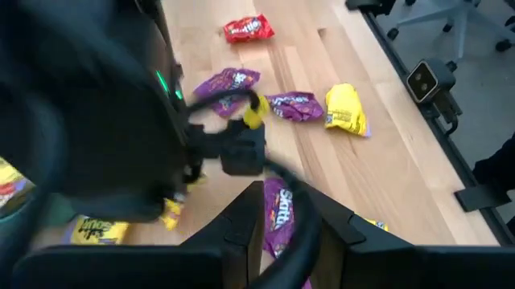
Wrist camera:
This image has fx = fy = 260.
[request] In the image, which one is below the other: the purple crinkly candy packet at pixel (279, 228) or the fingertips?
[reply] the purple crinkly candy packet at pixel (279, 228)
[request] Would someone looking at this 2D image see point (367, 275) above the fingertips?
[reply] no
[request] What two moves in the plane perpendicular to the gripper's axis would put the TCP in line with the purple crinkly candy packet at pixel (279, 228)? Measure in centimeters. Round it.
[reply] right: 1, down: 12
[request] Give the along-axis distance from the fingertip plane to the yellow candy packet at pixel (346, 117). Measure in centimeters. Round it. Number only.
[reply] 23
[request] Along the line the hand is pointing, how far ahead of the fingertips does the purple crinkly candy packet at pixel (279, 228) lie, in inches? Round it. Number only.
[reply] 5
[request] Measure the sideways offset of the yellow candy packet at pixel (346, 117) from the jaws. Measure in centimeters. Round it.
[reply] right: 10
